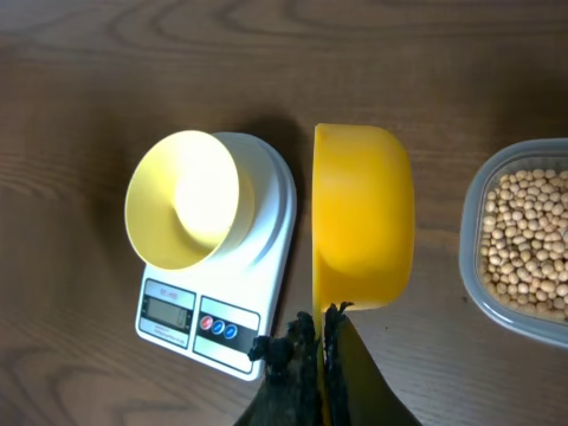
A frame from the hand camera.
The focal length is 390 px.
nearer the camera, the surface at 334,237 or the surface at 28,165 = The surface at 334,237
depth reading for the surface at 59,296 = 0.490m
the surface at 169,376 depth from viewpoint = 0.395m
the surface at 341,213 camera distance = 0.100m
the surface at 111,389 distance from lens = 0.425m
